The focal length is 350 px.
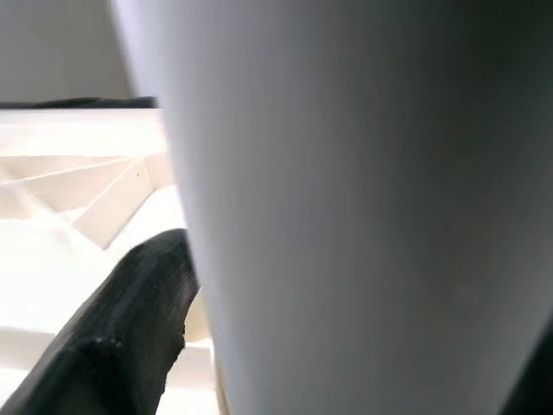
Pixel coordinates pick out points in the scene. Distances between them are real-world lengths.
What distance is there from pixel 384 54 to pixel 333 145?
12mm

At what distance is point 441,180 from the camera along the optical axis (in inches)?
1.85

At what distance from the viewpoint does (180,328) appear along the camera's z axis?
7.4 cm

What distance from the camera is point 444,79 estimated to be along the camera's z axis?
4.1 cm

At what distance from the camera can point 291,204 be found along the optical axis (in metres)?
0.05

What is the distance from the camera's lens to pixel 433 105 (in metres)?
0.04

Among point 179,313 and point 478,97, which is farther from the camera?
point 179,313

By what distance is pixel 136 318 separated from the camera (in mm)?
59

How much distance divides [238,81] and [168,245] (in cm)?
4.1

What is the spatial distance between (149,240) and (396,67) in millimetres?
58

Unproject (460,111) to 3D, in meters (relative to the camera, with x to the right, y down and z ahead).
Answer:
(0.023, -0.011, 0.043)

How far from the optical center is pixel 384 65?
0.04 meters

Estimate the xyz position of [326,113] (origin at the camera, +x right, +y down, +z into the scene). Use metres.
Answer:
(0.006, -0.012, 0.045)

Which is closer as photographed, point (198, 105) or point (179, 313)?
point (198, 105)

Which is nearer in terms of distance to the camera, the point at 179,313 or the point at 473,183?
the point at 473,183

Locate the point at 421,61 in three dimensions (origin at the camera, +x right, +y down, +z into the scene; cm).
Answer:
(1.7, -1.6, 4.1)

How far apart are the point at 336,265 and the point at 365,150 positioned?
0.02 m

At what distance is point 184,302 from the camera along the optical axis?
0.244ft

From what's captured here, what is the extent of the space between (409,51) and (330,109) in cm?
1.1

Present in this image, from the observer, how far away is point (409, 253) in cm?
5.2
